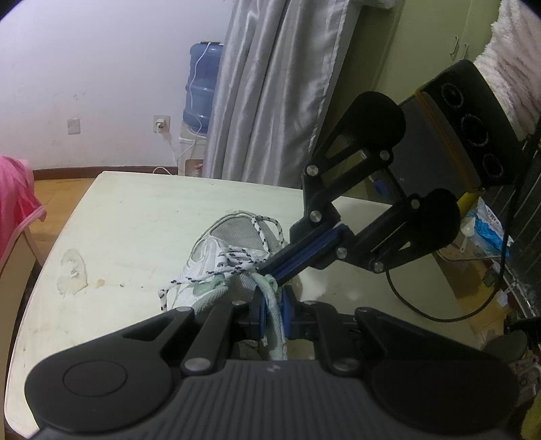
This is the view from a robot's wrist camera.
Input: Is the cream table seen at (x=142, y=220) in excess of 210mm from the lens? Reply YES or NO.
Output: YES
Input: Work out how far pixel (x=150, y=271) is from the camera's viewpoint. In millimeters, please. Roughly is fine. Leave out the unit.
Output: 243
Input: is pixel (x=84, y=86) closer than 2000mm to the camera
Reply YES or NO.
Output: YES
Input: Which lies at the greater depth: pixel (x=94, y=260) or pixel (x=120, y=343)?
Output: pixel (x=94, y=260)
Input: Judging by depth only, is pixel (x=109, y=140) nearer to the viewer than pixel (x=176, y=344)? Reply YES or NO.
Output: NO
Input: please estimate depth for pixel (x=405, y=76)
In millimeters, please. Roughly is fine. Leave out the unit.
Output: 746
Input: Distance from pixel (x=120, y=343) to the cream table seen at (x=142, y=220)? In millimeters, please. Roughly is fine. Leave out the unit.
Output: 264
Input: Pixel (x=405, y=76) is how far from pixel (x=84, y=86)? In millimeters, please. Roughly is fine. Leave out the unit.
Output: 1460
